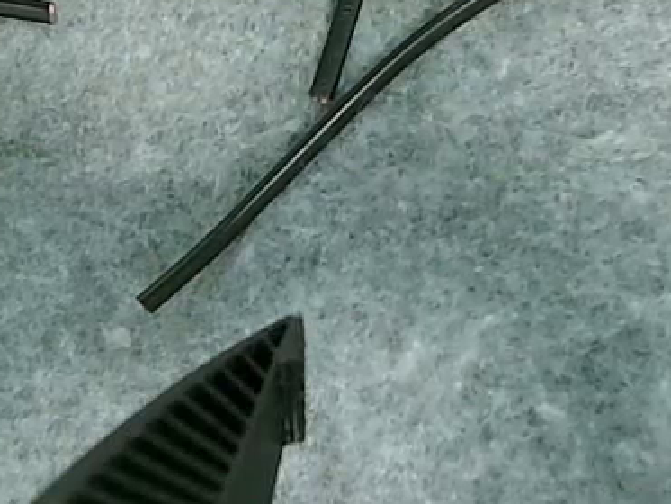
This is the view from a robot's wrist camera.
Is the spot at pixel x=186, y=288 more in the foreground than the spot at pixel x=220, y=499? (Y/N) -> N.
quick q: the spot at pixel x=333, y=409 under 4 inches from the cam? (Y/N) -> N.
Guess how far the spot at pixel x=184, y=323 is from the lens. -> Around 7.2 inches.
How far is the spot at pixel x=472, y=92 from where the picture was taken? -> Around 6.9 inches.
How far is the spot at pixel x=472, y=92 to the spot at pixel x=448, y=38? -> Around 0.5 inches.
